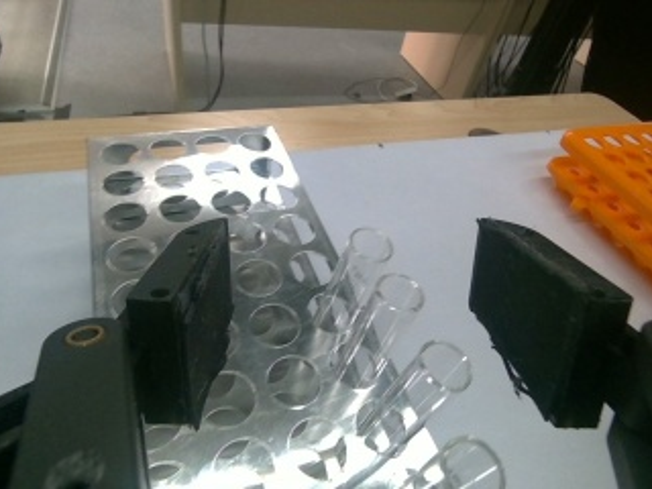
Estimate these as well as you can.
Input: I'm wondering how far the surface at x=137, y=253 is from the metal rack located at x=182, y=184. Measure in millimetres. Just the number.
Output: 47
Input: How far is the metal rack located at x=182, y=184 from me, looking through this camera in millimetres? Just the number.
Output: 212
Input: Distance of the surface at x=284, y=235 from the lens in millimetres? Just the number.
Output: 200
